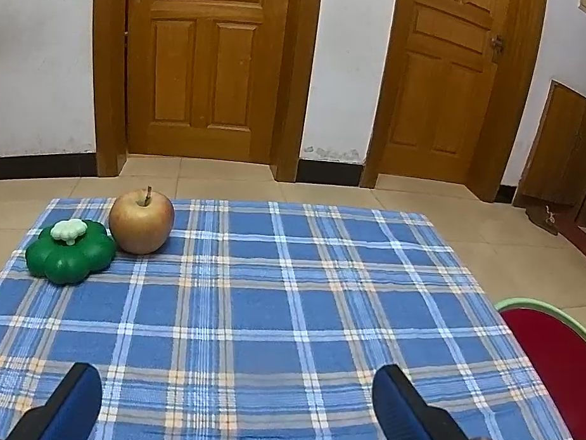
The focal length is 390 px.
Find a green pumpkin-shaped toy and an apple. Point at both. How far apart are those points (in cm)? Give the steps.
Green pumpkin-shaped toy: pixel (69, 253), depth ~ 35.6 cm
Apple: pixel (142, 221), depth ~ 37.8 cm
Gap across the image ~ 7.6 cm
Depth gap = 37.8 - 35.6 = 2.2 cm
Distance = sqrt(gap across the image**2 + depth gap**2) = sqrt(7.6**2 + 2.2**2) = 7.9 cm
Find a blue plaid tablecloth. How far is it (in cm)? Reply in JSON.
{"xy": [245, 351], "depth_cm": 31.2}
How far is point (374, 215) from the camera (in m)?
0.53
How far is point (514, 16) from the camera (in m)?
1.50
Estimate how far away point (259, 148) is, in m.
2.02
